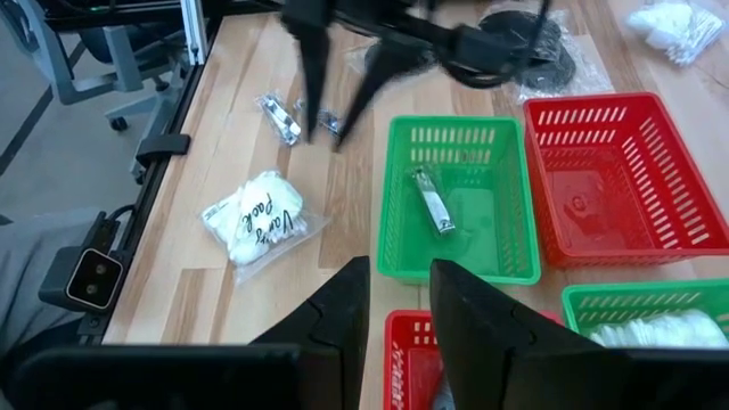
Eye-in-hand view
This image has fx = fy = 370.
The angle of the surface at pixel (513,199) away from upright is 7°.
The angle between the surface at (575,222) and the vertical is 89°.
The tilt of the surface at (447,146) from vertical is 13°.
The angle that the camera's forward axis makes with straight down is 31°.
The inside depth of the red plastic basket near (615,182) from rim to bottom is 2.3 inches.
